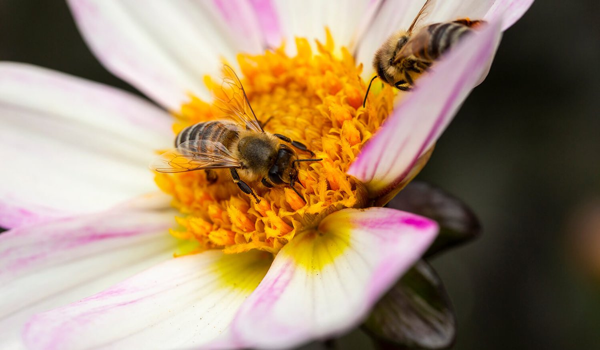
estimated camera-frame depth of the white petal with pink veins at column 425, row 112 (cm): 9.1
